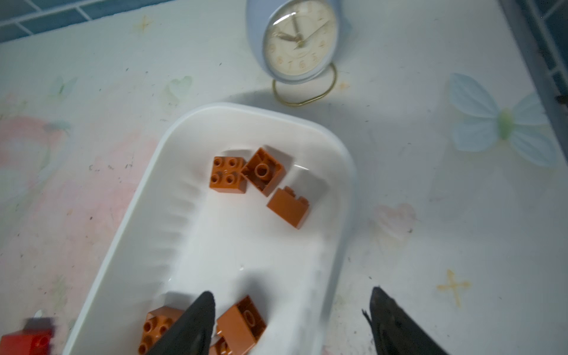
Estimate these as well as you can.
gripper tip distance to the white tray near (x=245, y=245)	11.3 centimeters.
